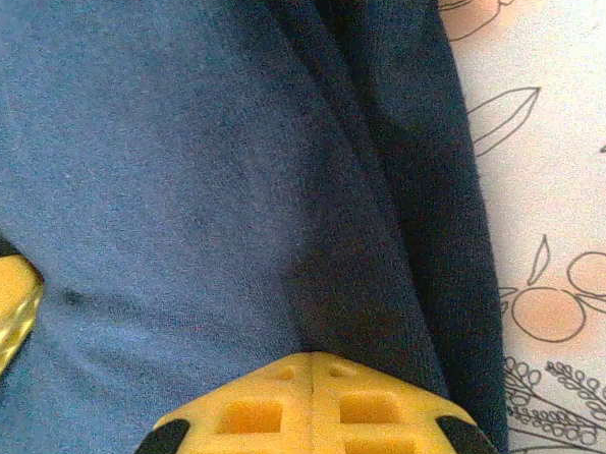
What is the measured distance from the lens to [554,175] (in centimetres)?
6.8

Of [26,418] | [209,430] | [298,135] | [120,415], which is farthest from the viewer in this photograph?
[26,418]

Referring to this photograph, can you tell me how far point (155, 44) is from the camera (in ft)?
0.30

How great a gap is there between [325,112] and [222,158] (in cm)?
2.7

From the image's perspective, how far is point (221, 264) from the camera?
0.10 metres

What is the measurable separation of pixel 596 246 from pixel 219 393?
7.0cm

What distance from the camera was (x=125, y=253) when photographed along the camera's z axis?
113 mm

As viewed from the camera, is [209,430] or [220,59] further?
[220,59]

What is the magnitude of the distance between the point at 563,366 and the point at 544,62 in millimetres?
55

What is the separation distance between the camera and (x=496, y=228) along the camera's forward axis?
0.07m

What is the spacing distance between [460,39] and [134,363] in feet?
0.39

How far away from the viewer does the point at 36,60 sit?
0.372ft

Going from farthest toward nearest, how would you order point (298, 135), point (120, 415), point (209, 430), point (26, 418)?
point (26, 418) → point (120, 415) → point (298, 135) → point (209, 430)

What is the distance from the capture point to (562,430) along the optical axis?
74 mm

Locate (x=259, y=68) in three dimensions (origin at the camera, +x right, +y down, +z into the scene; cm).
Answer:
(-0.9, -3.3, 8.2)

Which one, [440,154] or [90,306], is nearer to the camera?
[440,154]

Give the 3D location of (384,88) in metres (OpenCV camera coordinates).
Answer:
(0.016, -0.028, 0.078)

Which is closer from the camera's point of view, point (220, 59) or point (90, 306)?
point (220, 59)

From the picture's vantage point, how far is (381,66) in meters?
0.08

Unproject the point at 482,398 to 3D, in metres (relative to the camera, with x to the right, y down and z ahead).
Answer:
(0.036, 0.034, 0.079)

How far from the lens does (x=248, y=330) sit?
9.8 centimetres

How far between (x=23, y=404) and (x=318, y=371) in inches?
5.98

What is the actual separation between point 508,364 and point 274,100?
7.1 cm
